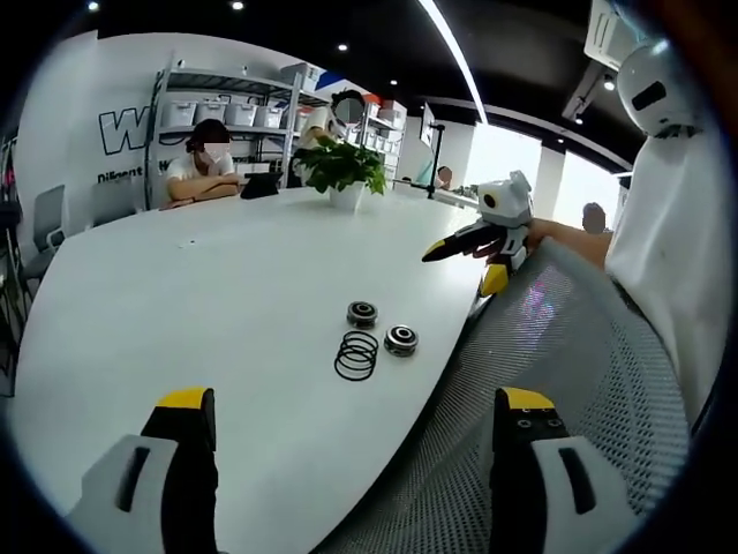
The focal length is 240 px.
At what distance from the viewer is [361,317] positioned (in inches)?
12.33

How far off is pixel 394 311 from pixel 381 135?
15.822 feet

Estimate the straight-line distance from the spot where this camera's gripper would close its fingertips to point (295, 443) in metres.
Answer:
0.111

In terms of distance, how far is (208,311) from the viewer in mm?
292

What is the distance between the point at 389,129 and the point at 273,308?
16.163 ft

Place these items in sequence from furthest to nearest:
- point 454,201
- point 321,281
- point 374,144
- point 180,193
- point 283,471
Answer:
1. point 374,144
2. point 454,201
3. point 180,193
4. point 321,281
5. point 283,471

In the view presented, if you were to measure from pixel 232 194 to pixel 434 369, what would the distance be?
3.956 ft

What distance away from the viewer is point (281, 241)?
1.842ft

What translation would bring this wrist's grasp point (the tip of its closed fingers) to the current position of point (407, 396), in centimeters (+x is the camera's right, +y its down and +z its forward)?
(4.3, 6.2, 11.5)

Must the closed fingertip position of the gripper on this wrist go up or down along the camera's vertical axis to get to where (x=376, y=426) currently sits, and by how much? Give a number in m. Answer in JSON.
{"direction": "down", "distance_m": 0.075}

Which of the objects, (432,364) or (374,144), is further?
(374,144)

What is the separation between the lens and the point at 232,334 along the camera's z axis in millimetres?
266

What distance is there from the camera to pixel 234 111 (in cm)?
162.3

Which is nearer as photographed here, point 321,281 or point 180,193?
point 321,281

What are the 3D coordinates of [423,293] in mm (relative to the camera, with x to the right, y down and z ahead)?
(110, 25, 435)

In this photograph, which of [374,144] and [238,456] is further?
[374,144]

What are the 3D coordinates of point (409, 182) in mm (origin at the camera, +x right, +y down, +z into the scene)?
(427, -883, 2079)

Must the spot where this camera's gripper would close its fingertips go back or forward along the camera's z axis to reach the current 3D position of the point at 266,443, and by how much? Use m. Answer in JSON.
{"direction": "forward", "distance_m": 0.044}

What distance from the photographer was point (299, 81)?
6.598 ft

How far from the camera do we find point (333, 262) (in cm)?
49.5

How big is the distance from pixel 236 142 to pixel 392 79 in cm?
341.8

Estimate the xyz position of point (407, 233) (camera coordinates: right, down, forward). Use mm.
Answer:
(146, -152, 785)

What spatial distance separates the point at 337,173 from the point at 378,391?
85.3 centimetres

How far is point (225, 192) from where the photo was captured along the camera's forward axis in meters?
1.007

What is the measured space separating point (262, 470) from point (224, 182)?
48.03 inches

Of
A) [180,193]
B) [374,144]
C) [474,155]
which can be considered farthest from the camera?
[474,155]

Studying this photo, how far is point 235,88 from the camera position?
179.1cm
